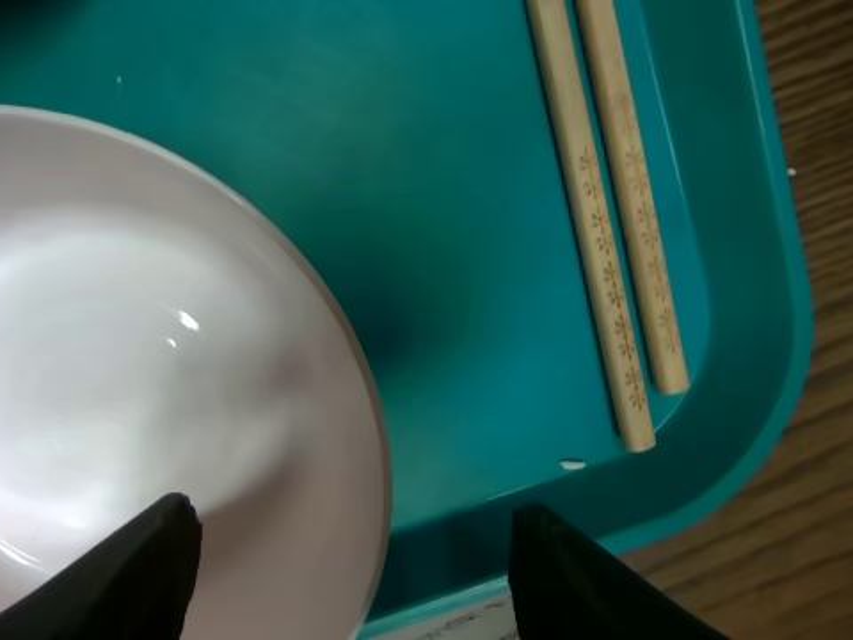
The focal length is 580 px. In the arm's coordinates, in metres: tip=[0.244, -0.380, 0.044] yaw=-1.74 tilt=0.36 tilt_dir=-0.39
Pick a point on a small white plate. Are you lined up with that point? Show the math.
Small white plate: at (54, 356)
Where the gripper would land: (348, 508)
Error right in the image: about -0.066 m
Error up in the image: about 0.021 m
Image right, in the arm's axes = (cos(yaw), sin(yaw)) = (cos(-1.74), sin(-1.74)) = (-0.168, -0.986)
Image up, in the arm's axes = (-sin(yaw), cos(yaw)) = (0.986, -0.168)
Move = error right * image right + error up * image up = -0.066 * (-0.168, -0.986) + 0.021 * (0.986, -0.168) = (0.032, 0.062) m
New position = tip + move = (0.244, -0.380) + (0.032, 0.062) = (0.276, -0.318) m
Distance to move = sqrt(0.032^2 + 0.062^2) = 0.070 m
Lined up (within 0.02 m)? 0.070 >= 0.02, so no
